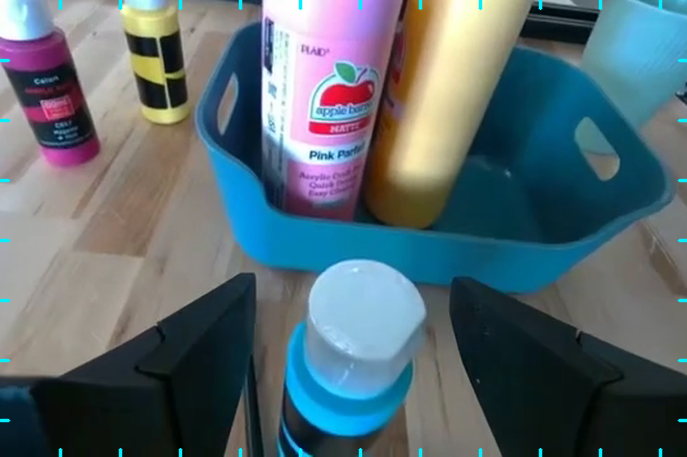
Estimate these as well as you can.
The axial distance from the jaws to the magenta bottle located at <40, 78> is 13.4 centimetres.
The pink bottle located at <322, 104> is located 7.8 centimetres from the end effector's fingertips.
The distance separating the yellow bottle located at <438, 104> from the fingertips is 11.7 centimetres.
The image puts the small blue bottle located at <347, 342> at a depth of 8.5 centimetres.
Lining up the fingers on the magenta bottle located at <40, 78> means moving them 15.7 centimetres to the left and 5.6 centimetres up.
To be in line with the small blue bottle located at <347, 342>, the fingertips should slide 0.4 centimetres to the left.
